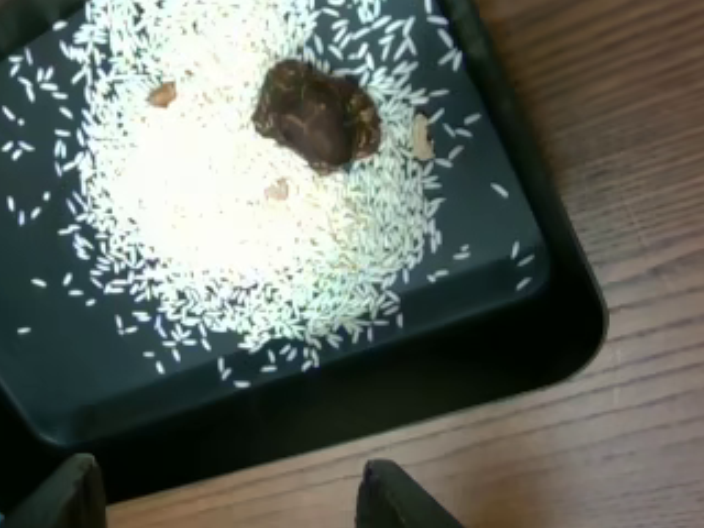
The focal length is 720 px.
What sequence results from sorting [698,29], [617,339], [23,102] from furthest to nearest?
1. [617,339]
2. [23,102]
3. [698,29]

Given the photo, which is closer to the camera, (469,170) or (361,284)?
(469,170)

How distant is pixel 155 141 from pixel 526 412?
0.18 metres

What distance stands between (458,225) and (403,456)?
110 mm

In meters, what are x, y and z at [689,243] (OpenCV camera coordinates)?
(0.111, -0.007, 0.261)

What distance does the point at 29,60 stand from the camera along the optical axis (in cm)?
24.6

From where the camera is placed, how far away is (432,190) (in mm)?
256

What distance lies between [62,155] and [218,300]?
8.5cm

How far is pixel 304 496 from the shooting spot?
332mm

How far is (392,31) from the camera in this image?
233mm

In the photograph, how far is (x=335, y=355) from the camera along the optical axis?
0.961 feet

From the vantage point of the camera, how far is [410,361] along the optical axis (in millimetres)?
284

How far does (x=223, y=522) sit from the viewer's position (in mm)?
346

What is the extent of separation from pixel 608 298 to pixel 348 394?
100 mm

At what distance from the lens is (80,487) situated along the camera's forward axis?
0.08 meters

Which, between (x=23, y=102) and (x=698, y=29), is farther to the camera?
(x=23, y=102)

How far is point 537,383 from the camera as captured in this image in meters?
0.25

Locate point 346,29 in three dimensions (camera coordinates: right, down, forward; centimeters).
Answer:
(-0.2, -7.7, 23.3)

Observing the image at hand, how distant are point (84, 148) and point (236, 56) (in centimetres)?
7.1

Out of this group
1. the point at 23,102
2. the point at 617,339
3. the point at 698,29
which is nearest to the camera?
the point at 698,29

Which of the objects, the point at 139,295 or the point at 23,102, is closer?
the point at 23,102

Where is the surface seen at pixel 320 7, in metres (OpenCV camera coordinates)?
(-0.011, -0.083, 0.231)

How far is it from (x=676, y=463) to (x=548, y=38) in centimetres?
17.3
